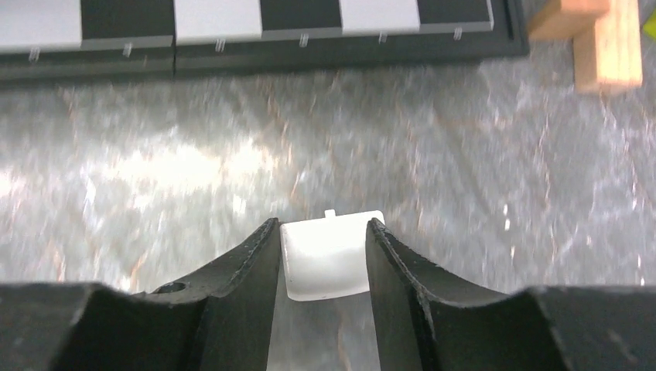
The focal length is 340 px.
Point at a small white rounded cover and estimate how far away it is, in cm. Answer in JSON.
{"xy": [324, 262], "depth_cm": 14.1}
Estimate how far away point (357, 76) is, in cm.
16.6
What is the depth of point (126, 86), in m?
0.155
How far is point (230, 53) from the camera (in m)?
0.141
